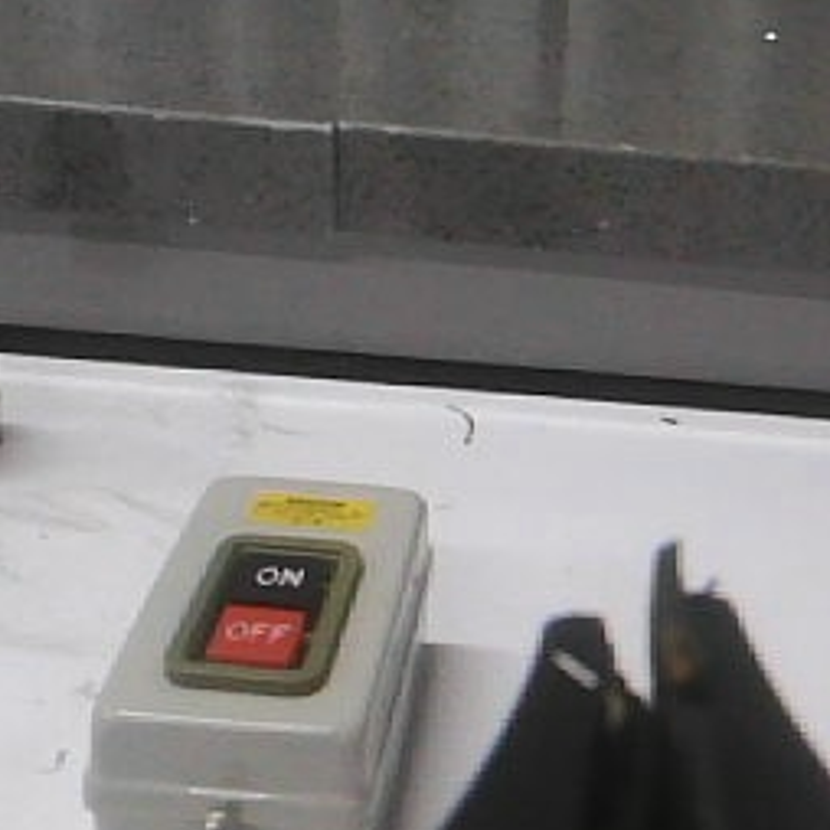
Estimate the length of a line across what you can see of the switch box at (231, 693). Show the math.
Physical size: about 6.3 cm
Edge pixels: (108, 677), (406, 717)
Size in the image = sqrt((406 - 108)^2 + (717 - 677)^2) = 301 px
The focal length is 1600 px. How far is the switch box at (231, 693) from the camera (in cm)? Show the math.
Depth = focal length * physical size / size in the image = 1600 * 6.3 / 301 = 33.5 cm
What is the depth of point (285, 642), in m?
0.338
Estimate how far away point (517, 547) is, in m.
0.474
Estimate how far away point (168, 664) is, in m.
0.328
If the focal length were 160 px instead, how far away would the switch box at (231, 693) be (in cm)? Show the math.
Depth = focal length * physical size / size in the image = 160 * 6.3 / 301 = 3.3 cm
